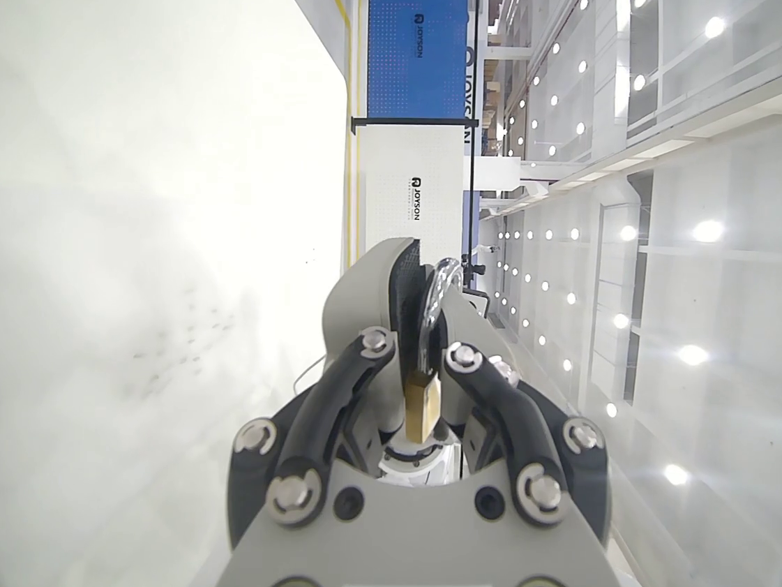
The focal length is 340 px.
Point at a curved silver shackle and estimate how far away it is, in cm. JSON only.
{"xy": [448, 271], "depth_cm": 14.8}
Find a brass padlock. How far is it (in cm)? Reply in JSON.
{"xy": [420, 391], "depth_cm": 13.8}
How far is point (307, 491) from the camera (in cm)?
7.5
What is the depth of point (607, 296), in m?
5.595
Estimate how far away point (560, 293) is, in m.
7.017
